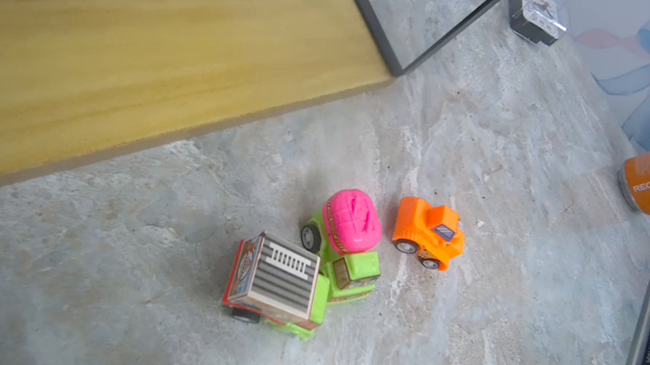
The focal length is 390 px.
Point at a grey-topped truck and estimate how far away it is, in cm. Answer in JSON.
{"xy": [277, 284], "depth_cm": 15.1}
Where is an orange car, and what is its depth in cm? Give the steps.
Pixel: (428, 232)
Edges: (395, 225), (464, 244)
Size in pixels = √((464 - 395)² + (244 - 225)²) = 72 px
True size ≈ 4.4 cm
Distance from the camera = focal length · true size / size in pixels = 390 · 4.4 / 72 = 23.8 cm
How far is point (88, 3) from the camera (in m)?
0.173
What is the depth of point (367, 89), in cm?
26.1
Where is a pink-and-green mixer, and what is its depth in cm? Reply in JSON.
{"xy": [345, 229], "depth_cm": 18.4}
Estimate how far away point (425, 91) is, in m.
0.305
